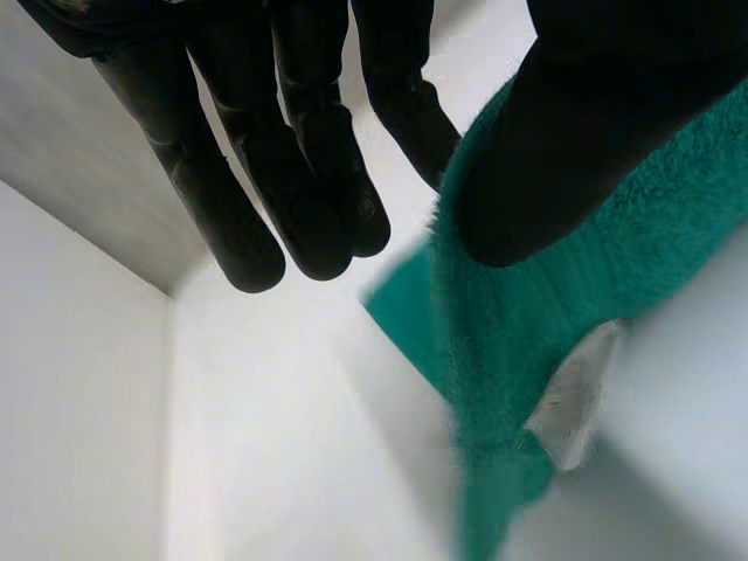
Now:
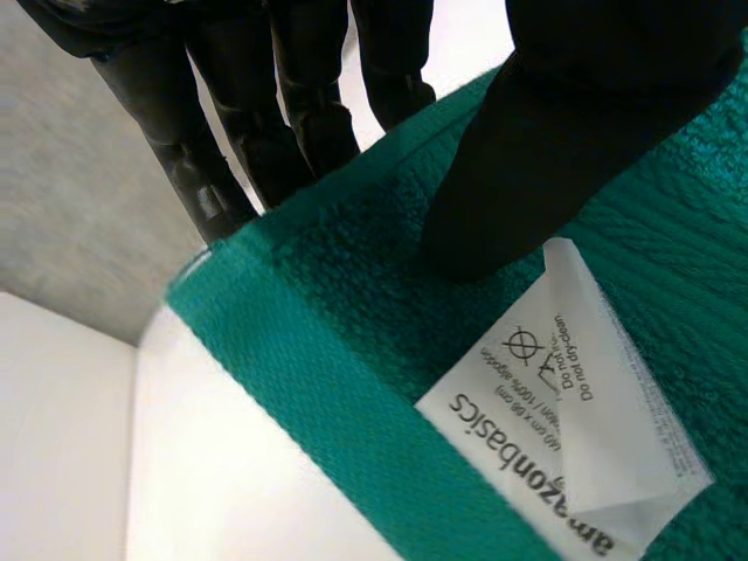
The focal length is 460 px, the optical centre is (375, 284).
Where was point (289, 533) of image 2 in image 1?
[307, 437]
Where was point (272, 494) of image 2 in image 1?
[297, 414]
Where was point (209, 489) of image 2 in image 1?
[246, 408]
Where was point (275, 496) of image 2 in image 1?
[299, 414]
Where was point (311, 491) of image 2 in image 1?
[326, 413]
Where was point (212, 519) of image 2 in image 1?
[247, 428]
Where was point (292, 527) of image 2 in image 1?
[310, 433]
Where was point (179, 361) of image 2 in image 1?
[220, 317]
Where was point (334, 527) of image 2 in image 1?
[340, 434]
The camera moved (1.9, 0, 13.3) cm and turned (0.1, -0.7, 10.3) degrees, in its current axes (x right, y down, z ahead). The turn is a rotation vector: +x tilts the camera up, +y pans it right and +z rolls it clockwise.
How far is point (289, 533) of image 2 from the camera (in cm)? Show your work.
Same point in image 1: (307, 437)
Lens distortion: small
With the camera's turn undone = (307, 437) rotated by (-0.1, 0.7, -10.3) degrees = (341, 447)
Disparity in y = 447 - 533 = -86 px
Pixels from centre = 447 - 284 = 163 px
Depth = (focal length * move down - pixels from centre * move ahead) / disparity = (460 * 0 - 163 * 13.3) / (-86) = (0 - 2167.9) / (-86) = -2167.9 / (-86) = 25.2 cm
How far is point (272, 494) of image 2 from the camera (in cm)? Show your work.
Same point in image 1: (297, 414)
Lens distortion: small
With the camera's turn undone = (297, 414) rotated by (-0.1, 0.7, -10.3) degrees = (327, 426)
Disparity in y = 426 - 494 = -68 px
Pixels from centre = 426 - 284 = 142 px
Depth = (focal length * move down - pixels from centre * move ahead) / disparity = (460 * 0 - 142 * 13.3) / (-68) = (0 - 1888.6) / (-68) = -1888.6 / (-68) = 27.8 cm
